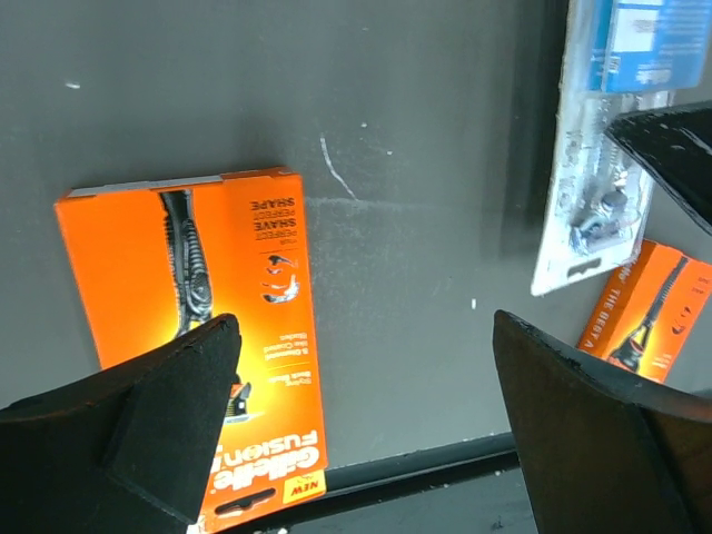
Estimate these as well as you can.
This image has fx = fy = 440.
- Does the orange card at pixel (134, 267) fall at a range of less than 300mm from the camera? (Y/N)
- Y
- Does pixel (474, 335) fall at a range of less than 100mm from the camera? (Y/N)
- N
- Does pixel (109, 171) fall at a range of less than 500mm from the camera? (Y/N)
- Y
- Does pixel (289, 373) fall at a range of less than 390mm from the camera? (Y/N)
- Y
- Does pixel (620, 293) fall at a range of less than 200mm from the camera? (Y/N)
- N
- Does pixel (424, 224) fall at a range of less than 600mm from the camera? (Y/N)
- Y
